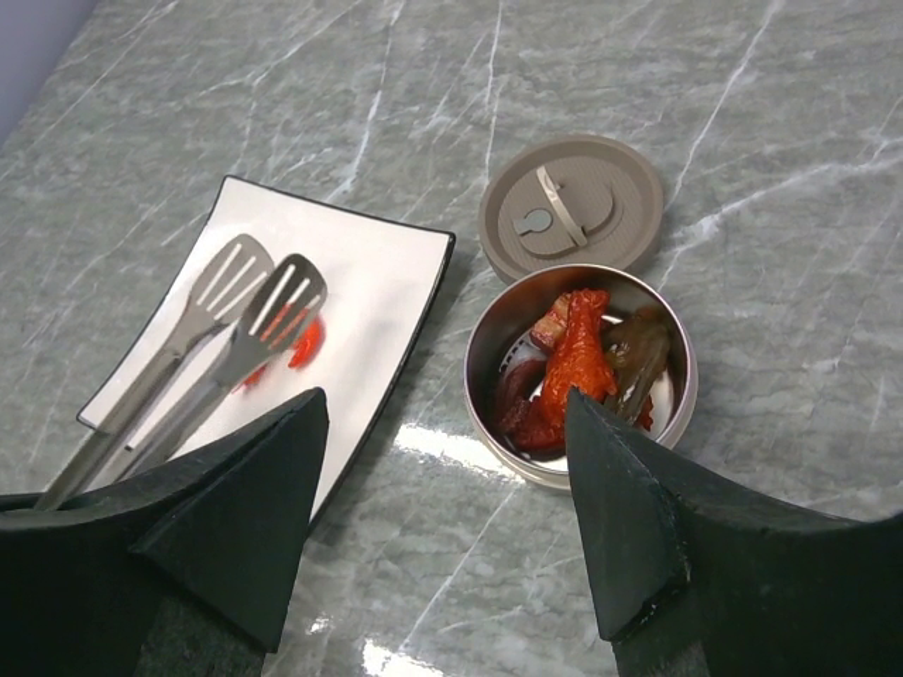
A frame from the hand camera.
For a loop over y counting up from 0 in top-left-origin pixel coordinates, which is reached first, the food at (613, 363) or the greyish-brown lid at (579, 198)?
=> The greyish-brown lid.
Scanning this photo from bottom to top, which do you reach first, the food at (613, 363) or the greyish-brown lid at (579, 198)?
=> The food.
